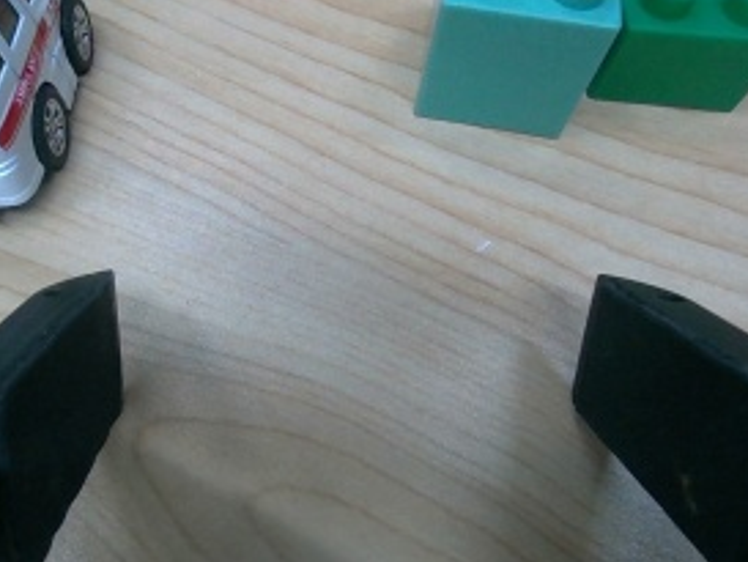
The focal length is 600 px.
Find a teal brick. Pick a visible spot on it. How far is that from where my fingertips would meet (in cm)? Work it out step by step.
Where the fingertips would meet: pixel (336, 316), depth: about 11.2 cm
Teal brick: pixel (527, 26), depth: about 10.6 cm
Forward = object depth - fingertip depth = 10.6 - 11.2 = -0.6 cm
Right of the fingertips: about 3.4 cm
Down from the fingertips: about -5.2 cm
Straight-line distance = sqrt(forward^2 + right^2 + down^2) = sqrt((-0.6)^2 + 3.4^2 + (-5.2)^2) = 6.2 cm
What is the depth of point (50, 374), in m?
0.068
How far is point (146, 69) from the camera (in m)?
0.139
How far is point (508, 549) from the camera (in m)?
0.090
